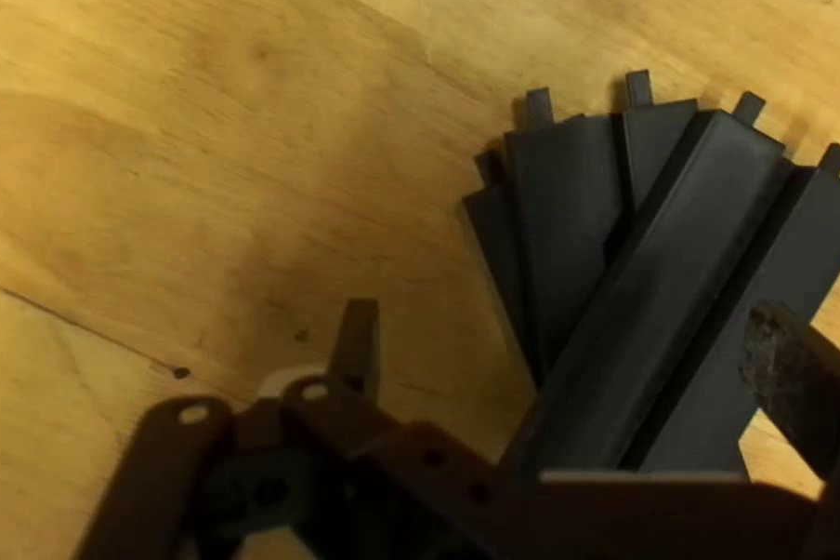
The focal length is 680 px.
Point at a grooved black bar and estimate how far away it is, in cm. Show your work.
Position in the image: (711, 198)
Opposite edges: (601, 284), (691, 335)
Size in the image = √((691 - 601)² + (335 - 284)²) = 103 px
Actual size ≈ 3.5 cm
Distance from the camera = focal length × actual size / size in the image = 680 × 3.5 / 103 = 23.1 cm
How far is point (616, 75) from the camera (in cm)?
25.2
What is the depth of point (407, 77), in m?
0.249
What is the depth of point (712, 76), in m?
0.254
